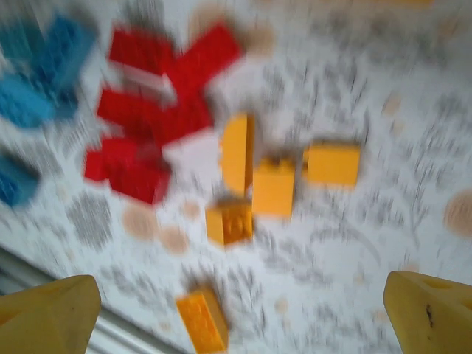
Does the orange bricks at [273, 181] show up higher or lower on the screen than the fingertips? higher
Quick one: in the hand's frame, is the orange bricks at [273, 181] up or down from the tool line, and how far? down by 2.5 cm
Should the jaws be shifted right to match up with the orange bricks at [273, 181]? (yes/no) yes
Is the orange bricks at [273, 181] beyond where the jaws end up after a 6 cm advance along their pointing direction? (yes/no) yes
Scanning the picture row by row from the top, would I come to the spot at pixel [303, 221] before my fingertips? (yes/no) yes
